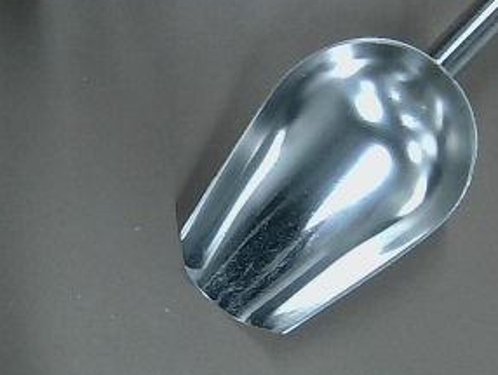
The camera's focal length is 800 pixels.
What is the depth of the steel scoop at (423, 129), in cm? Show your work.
Actual size ≈ 8.3 cm
Opposite edges: (358, 39), (466, 188)
Apparent size = sqrt((466 - 358)^2 + (188 - 39)^2) = 184 px
Distance from the camera = focal length * actual size / apparent size = 800 * 8.3 / 184 = 36.1 cm
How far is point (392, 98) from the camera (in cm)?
36.3
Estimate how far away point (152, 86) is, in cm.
39.2
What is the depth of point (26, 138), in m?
0.391
